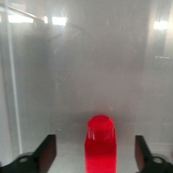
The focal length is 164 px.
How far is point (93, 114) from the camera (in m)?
0.174
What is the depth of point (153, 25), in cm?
14.7
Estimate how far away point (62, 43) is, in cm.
15.6
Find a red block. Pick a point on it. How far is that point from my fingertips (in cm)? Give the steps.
Where the fingertips would meet: pixel (95, 147), depth: about 16.4 cm
Red block: pixel (100, 155), depth: about 14.7 cm
Ahead = object depth - fingertip depth = 14.7 - 16.4 = -1.7 cm
Right of the fingertips: about 0.6 cm
Down from the fingertips: about 0.1 cm
Distance = sqrt(ahead^2 + right^2 + down^2) = sqrt((-1.7)^2 + 0.6^2 + 0.1^2) = 1.8 cm
